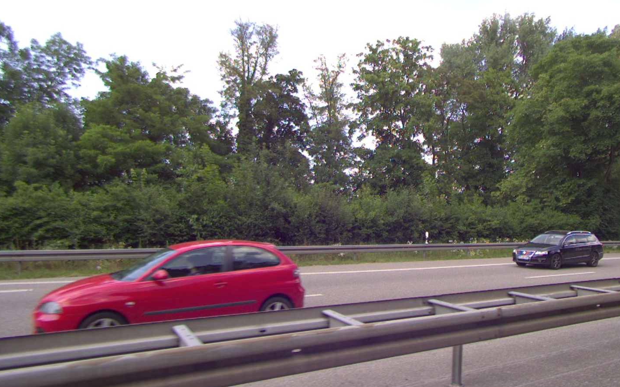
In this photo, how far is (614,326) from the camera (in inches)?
267

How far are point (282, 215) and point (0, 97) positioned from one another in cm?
2633

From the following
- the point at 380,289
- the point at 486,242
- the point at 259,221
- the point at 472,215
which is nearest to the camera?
the point at 380,289

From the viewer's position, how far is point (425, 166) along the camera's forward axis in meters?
43.2

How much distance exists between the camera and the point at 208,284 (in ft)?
21.3

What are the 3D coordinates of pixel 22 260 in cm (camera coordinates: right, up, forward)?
(-915, -207, 1435)

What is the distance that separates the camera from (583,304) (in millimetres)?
4769

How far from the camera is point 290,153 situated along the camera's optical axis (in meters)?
36.7

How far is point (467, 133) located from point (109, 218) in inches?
1890

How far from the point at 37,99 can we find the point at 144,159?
11.0 metres

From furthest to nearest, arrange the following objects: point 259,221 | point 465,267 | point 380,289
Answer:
1. point 259,221
2. point 465,267
3. point 380,289

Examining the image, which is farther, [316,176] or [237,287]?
[316,176]

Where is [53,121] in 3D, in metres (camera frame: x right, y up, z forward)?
(-17.03, 4.60, 30.43)

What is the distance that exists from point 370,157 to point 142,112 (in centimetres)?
2257

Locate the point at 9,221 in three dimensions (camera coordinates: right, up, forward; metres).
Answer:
(-10.04, -0.92, 15.19)

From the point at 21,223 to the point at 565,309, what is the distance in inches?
655

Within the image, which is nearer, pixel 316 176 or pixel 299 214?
pixel 299 214

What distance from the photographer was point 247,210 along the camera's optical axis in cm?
1881

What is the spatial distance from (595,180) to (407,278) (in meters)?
24.8

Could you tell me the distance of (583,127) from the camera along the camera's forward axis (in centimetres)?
2901

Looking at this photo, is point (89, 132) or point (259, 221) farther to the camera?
point (89, 132)

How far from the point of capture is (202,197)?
18145 mm

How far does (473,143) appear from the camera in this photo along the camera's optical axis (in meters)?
56.1
